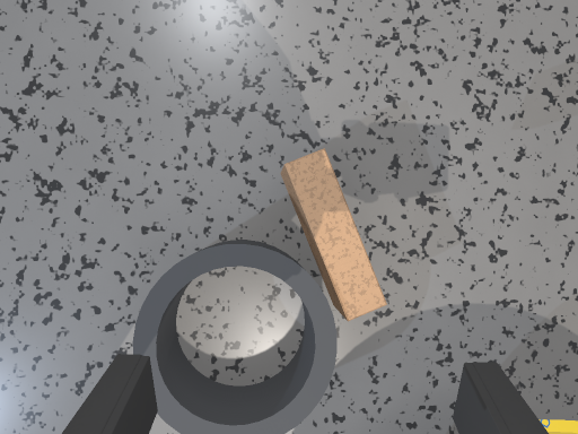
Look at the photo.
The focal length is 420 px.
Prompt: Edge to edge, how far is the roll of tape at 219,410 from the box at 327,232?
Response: 0.6cm

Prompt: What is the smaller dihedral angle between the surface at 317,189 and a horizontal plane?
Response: 0 deg

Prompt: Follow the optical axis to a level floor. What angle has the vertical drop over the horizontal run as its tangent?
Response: 86 deg

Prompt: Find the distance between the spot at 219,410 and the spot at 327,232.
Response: 10.6cm

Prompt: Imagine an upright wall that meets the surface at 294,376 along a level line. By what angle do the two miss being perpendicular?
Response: 90 deg

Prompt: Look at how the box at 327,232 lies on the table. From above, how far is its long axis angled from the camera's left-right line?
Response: 68 deg

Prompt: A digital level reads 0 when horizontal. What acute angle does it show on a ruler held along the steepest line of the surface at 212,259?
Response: 0 deg

